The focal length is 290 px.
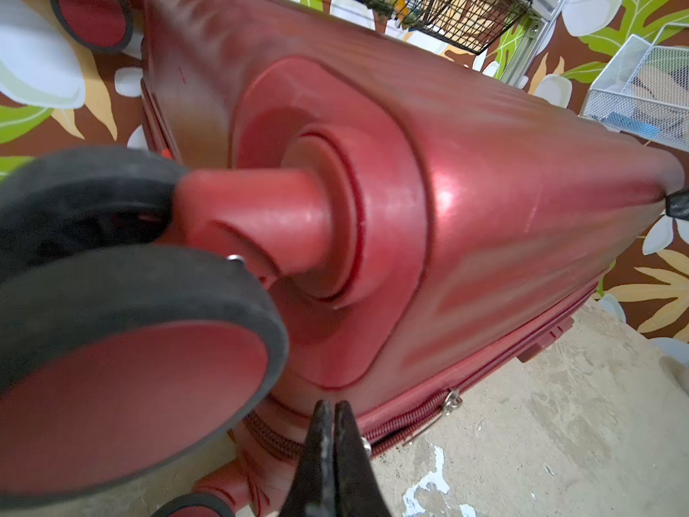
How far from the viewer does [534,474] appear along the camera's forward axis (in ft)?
0.932

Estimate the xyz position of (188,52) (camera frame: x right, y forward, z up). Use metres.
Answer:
(-0.079, 0.142, 0.098)

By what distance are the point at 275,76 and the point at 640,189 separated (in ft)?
0.663

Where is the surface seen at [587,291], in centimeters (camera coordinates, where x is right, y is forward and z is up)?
(22.4, 28.0, -2.8)

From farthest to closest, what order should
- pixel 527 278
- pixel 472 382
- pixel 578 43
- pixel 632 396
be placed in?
pixel 578 43 → pixel 632 396 → pixel 472 382 → pixel 527 278

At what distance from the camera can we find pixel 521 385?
1.187 ft

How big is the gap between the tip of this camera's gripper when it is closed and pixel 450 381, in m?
0.086

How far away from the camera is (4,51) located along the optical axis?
242 mm

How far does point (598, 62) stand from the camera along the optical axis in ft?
1.929

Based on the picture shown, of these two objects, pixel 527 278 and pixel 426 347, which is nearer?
pixel 426 347

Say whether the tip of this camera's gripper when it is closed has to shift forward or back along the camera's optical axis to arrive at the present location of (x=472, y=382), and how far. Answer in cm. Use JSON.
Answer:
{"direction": "forward", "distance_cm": 8.1}

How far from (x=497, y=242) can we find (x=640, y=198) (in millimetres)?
155

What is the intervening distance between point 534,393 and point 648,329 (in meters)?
0.436

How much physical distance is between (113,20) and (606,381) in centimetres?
69.2

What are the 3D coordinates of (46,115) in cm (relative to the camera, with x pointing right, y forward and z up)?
(-30.9, 28.2, 13.9)

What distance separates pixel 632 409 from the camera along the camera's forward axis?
39.5cm

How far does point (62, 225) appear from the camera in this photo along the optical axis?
54 mm

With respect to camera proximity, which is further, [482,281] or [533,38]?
[533,38]

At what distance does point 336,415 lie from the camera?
0.086 m

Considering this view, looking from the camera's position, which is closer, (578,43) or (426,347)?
(426,347)

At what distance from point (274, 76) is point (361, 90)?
2.9 cm

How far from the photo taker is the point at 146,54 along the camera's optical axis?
25.1 cm

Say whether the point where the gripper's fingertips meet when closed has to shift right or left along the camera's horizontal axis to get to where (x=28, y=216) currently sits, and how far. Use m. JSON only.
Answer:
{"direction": "left", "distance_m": 0.054}

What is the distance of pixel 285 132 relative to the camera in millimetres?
82

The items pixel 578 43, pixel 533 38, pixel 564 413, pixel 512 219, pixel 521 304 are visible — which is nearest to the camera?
pixel 512 219

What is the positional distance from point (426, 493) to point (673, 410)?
1.393 feet

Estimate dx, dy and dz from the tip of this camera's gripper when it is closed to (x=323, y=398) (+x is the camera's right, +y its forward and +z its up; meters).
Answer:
(-0.003, 0.002, 0.006)
